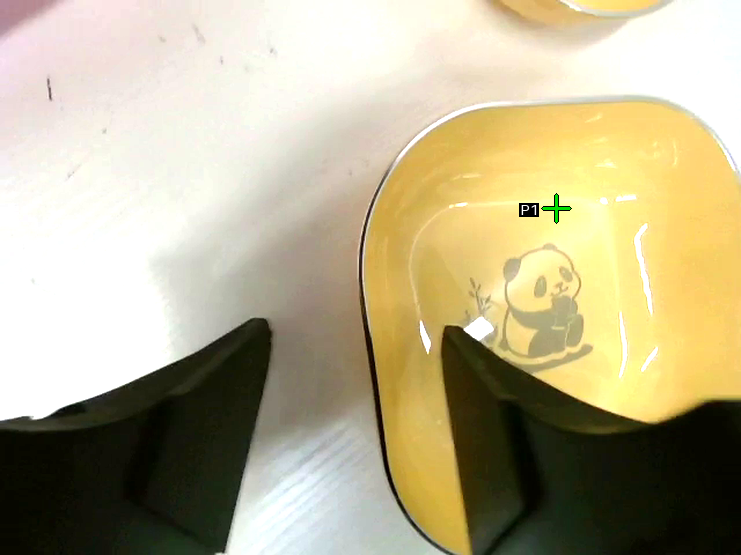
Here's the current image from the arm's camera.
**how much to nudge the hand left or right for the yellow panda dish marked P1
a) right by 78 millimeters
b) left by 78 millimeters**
a) right by 78 millimeters

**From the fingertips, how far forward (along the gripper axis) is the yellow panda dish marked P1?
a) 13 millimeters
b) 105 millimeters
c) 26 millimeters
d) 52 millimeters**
d) 52 millimeters

